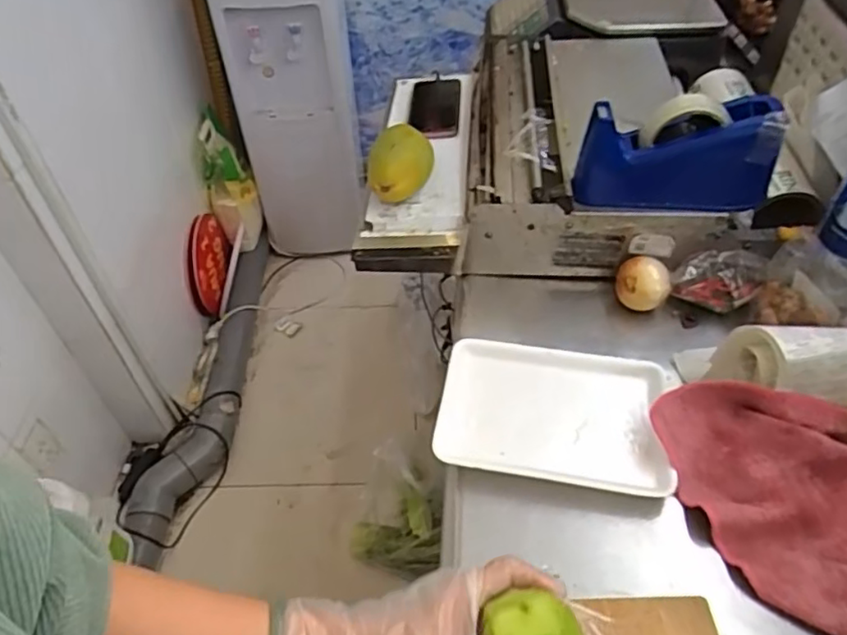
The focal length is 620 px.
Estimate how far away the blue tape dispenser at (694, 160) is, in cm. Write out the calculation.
Endpoints: (579, 152), (779, 152)
Real size ≈ 21.9 cm
Apparent size = 779 - 579 = 200 px
Depth = focal length * real size / apparent size = 620 * 21.9 / 200 = 67.9 cm
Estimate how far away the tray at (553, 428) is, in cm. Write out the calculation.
Endpoints: (431, 442), (676, 475)
Real size ≈ 24.8 cm
Apparent size = sqrt((676 - 431)^2 + (475 - 442)^2) = 247 px
Depth = focal length * real size / apparent size = 620 * 24.8 / 247 = 62.3 cm
